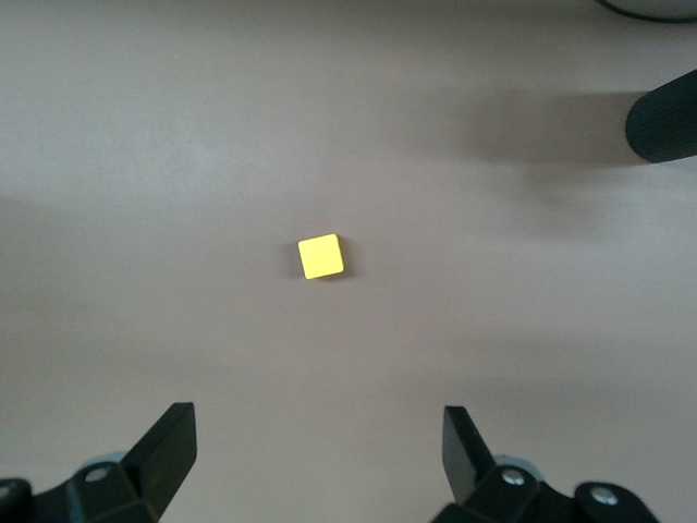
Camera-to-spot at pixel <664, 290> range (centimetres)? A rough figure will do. 58 cm
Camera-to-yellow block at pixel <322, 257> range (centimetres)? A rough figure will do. 54 cm
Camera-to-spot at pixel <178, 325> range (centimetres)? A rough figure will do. 61 cm
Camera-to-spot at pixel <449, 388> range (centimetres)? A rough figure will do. 60 cm
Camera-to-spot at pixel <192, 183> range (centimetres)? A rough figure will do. 59 cm
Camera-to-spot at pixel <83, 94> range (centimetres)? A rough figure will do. 58 cm
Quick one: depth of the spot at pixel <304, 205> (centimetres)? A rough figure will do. 59 cm
